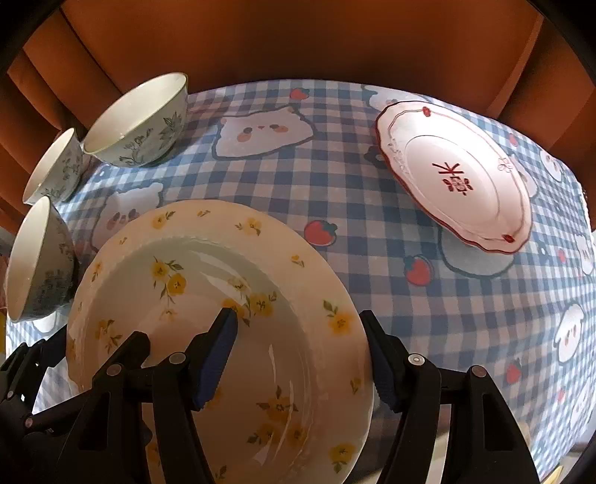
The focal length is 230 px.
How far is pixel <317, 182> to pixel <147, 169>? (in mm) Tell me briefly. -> I get 180 mm.
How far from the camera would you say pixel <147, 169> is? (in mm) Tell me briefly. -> Somewhere near 195 mm.
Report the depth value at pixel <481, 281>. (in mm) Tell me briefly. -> It's 140 mm away.
